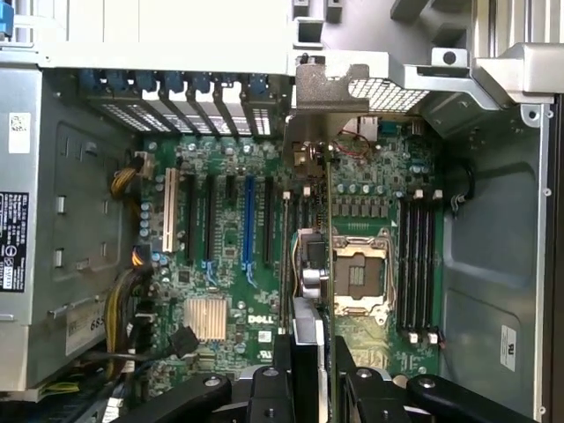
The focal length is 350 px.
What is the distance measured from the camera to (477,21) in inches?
15.36

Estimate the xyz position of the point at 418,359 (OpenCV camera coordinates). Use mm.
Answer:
(145, 152, 365)

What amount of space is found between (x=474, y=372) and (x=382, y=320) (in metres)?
0.094

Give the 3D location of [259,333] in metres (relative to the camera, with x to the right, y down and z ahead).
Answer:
(-0.023, 0.124, 0.365)

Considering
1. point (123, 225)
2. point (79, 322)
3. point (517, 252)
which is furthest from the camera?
point (123, 225)

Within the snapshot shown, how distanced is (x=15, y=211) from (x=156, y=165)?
16.2 centimetres

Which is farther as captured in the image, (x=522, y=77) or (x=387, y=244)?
(x=387, y=244)

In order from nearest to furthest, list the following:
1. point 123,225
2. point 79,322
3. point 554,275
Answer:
point 554,275 → point 79,322 → point 123,225

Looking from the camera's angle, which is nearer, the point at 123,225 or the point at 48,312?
the point at 48,312

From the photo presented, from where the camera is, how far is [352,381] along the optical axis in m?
0.094

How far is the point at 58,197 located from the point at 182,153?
147 mm

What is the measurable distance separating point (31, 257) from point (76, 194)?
63mm

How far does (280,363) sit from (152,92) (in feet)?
0.756

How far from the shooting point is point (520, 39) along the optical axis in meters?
0.389

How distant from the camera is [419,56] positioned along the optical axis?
38.3cm

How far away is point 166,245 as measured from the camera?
355 millimetres

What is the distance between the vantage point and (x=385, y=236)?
1.200 ft

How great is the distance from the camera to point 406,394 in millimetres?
93

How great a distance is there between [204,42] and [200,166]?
0.145m

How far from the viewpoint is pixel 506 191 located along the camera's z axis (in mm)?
262

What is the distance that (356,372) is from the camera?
0.326ft

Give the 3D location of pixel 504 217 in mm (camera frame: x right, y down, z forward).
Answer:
(171, 1, 263)
